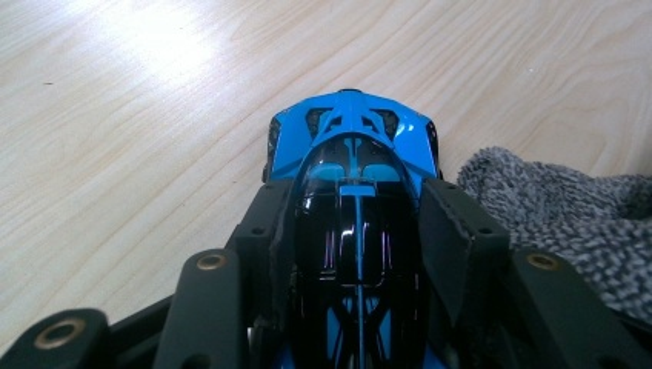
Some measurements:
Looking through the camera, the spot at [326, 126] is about 0.124 m away.
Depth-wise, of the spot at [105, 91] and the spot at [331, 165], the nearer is the spot at [331, 165].
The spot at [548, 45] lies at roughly 0.192 m from the camera.
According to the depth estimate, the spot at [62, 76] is 0.178 m from the camera.
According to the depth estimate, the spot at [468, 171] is 0.141 m from the camera.
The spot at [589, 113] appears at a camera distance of 0.168 m.
